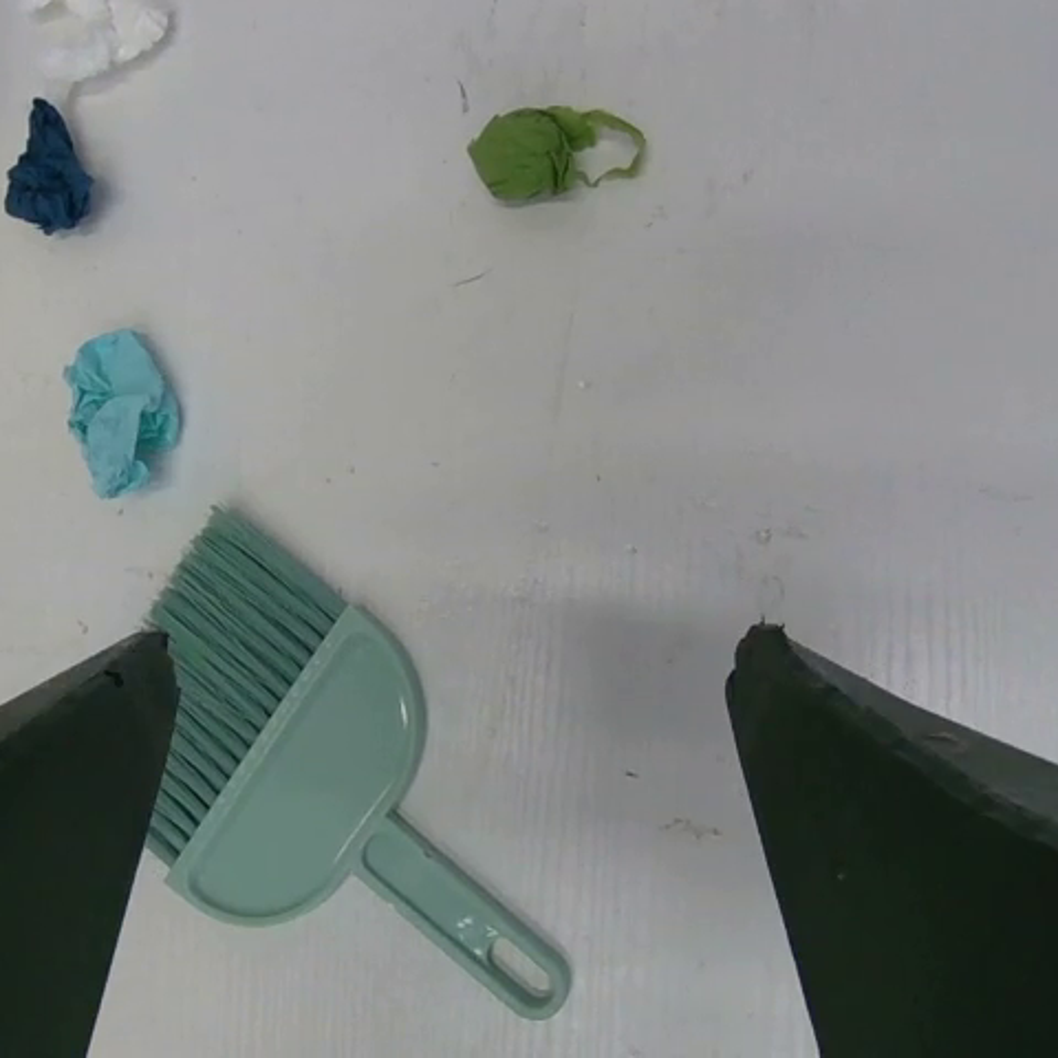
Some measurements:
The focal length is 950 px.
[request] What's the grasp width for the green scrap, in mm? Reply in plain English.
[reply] Best guess: 28 mm.
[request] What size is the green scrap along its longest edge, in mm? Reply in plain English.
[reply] Maybe 57 mm.
